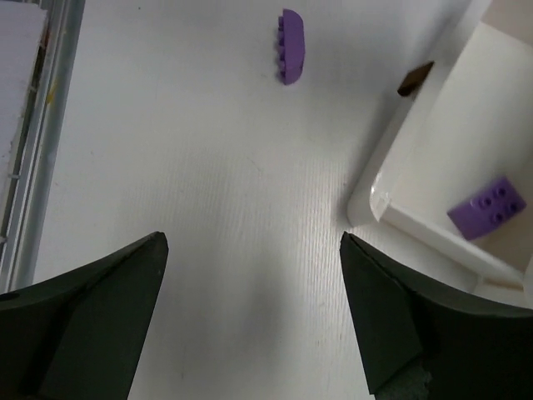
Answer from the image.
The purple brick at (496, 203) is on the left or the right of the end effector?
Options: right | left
right
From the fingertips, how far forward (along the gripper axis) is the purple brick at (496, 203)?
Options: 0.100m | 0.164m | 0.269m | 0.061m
0.100m
